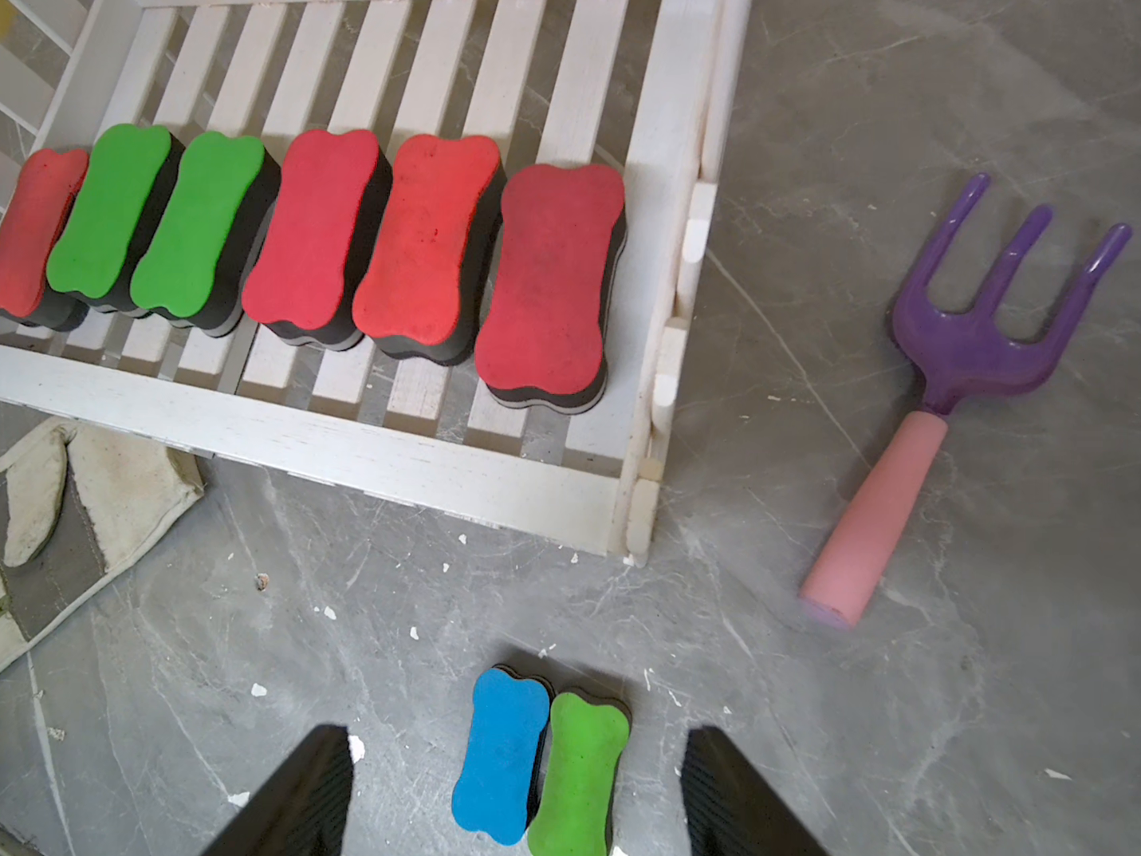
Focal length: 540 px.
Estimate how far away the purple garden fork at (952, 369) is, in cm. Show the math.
Actual size ≈ 21.3 cm
Edges: (812, 611), (1048, 206)
Size in the image = sqrt((1048 - 812)^2 + (611 - 206)^2) = 469 px
Depth = focal length * actual size / size in the image = 540 * 21.3 / 469 = 24.5 cm
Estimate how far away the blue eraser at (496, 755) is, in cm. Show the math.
Actual size ≈ 3.5 cm
Edges: (467, 749), (536, 763)
Size in the image = sqrt((536 - 467)^2 + (763 - 749)^2) = 70 px
Depth = focal length * actual size / size in the image = 540 * 3.5 / 70 = 27.0 cm
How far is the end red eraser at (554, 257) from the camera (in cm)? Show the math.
Actual size ≈ 7.0 cm
Edges: (535, 401), (566, 169)
Size in the image = sqrt((566 - 535)^2 + (401 - 169)^2) = 234 px
Depth = focal length * actual size / size in the image = 540 * 7.0 / 234 = 16.2 cm
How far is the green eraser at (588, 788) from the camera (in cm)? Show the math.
Actual size ≈ 3.1 cm
Edges: (544, 779), (612, 793)
Size in the image = sqrt((612 - 544)^2 + (793 - 779)^2) = 69 px
Depth = focal length * actual size / size in the image = 540 * 3.1 / 69 = 24.3 cm
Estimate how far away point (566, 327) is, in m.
0.16
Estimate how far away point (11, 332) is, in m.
0.24
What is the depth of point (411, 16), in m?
0.23
